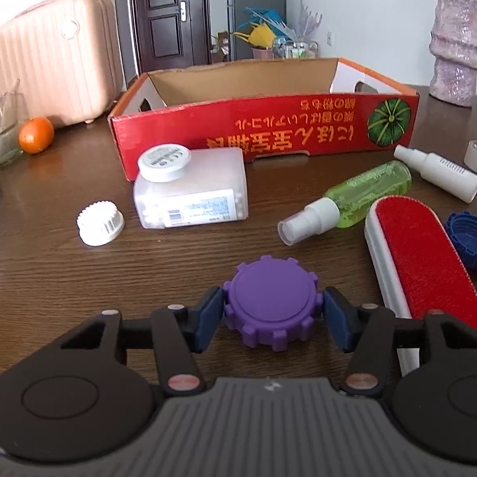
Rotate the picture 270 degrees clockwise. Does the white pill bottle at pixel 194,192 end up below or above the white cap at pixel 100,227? Above.
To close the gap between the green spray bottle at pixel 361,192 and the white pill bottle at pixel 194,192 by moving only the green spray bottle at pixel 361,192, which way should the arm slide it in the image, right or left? Left.
